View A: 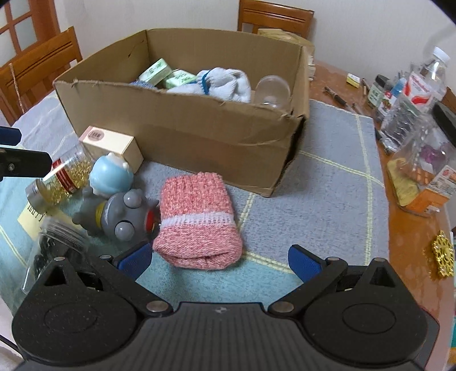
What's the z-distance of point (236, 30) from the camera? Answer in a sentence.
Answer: From where the picture was taken, point (236, 30) is about 0.918 metres away.
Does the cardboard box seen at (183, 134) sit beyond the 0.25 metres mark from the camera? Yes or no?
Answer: no
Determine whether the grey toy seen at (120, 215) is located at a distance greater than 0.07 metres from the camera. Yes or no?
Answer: yes
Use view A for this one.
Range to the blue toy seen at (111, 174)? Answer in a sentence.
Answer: From where the picture was taken, the blue toy seen at (111, 174) is about 0.179 metres away.
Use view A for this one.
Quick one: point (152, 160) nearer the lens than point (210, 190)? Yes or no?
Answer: no
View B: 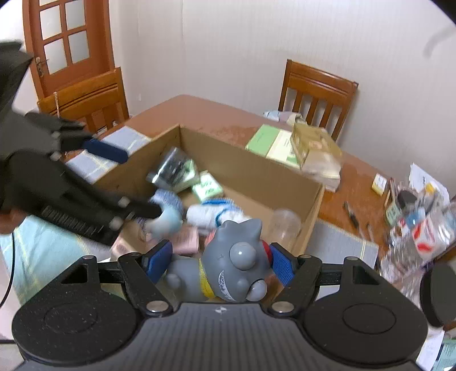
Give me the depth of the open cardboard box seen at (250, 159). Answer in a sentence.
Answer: The estimated depth of the open cardboard box seen at (250, 159) from the camera is 0.342 metres.
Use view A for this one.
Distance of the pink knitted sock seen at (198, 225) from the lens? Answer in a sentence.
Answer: Relative to the camera, the pink knitted sock seen at (198, 225) sits at a depth of 0.160 metres.
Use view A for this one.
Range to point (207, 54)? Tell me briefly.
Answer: Measured from the camera, point (207, 54) is 0.304 metres away.
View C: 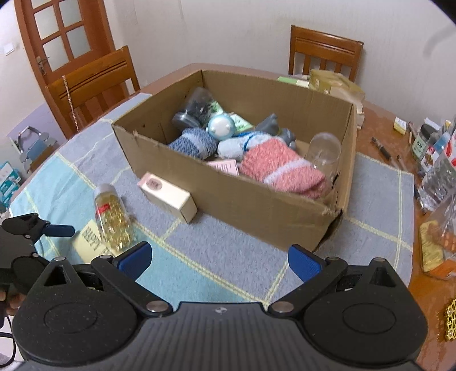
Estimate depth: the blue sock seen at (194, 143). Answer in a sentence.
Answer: Looking through the camera, the blue sock seen at (194, 143) is about 0.313 metres away.
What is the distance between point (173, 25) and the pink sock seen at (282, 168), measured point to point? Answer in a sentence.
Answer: The actual distance between point (173, 25) and the pink sock seen at (282, 168) is close to 1.576 metres.
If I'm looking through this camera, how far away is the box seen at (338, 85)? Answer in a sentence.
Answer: Along the camera's viewing axis, the box seen at (338, 85) is 0.347 metres out.
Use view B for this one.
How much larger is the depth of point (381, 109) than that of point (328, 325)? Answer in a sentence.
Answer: How much farther point (381, 109) is than point (328, 325) from the camera: 0.731 metres.
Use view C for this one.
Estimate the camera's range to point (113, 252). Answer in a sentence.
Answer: From where the picture was taken, point (113, 252) is about 0.248 metres away.
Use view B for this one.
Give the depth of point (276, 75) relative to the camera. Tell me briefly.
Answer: The z-distance from the camera to point (276, 75) is 1.018 metres.
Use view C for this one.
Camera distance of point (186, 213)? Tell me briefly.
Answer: Point (186, 213) sits 0.256 metres from the camera.
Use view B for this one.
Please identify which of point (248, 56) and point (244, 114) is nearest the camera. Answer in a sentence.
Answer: Between point (248, 56) and point (244, 114), the one that comes first in depth is point (244, 114).
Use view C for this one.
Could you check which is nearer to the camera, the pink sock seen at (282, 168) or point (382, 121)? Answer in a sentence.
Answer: In the comparison between the pink sock seen at (282, 168) and point (382, 121), the closer to the camera is the pink sock seen at (282, 168).
